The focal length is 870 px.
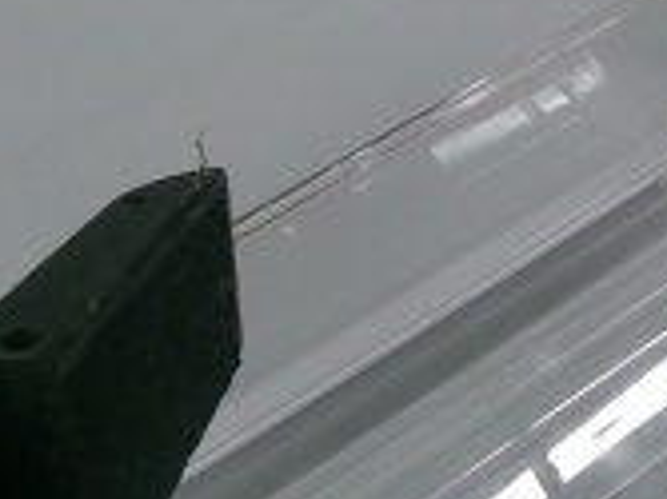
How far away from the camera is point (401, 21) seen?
0.903 ft

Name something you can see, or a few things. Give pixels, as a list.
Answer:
- tray (537, 61)

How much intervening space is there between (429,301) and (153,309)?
5.91 inches

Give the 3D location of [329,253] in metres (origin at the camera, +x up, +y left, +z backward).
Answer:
(-0.001, 0.000, -0.241)

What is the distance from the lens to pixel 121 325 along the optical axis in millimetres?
77

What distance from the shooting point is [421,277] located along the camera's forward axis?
0.231 meters

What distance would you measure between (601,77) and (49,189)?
0.168m

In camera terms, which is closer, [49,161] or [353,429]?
[353,429]

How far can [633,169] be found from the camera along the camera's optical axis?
0.230 m

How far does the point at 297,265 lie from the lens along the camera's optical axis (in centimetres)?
24.2

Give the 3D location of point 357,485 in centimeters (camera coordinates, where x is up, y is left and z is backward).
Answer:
(-5.5, -0.7, -21.1)

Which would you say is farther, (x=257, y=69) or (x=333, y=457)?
(x=257, y=69)

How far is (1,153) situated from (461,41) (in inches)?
5.79

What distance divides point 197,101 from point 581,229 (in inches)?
5.01

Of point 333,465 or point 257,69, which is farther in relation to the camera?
point 257,69

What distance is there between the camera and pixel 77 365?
7.1cm

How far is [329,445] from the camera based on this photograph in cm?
21.7

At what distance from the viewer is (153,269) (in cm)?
8.2
